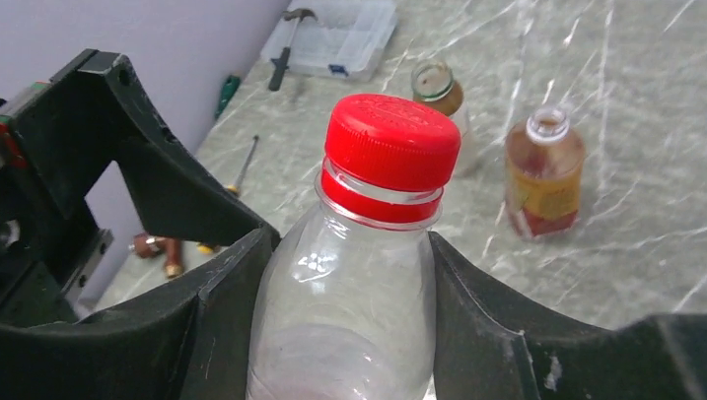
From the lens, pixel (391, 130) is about 92 mm away.
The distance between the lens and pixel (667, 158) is 451 mm.
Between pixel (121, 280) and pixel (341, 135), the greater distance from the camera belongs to pixel (121, 280).
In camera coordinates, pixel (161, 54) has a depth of 661 mm.
